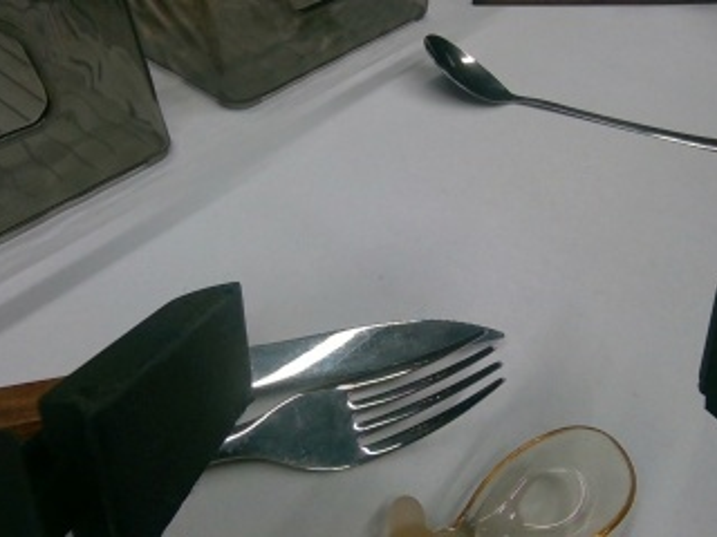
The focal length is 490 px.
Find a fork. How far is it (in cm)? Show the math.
Position in the image: (317, 432)
Edge pixels: (350, 384), (369, 460)
Apparent span = sqrt((369 - 350)^2 + (460 - 384)^2) = 78 px
Physical span ≈ 2.1 cm
Depth = focal length * physical span / apparent span = 490 * 2.1 / 78 = 13.2 cm
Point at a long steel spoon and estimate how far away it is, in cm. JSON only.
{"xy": [467, 72], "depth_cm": 23.5}
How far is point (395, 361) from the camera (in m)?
0.145
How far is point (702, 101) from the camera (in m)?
0.278
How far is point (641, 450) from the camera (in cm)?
14.0
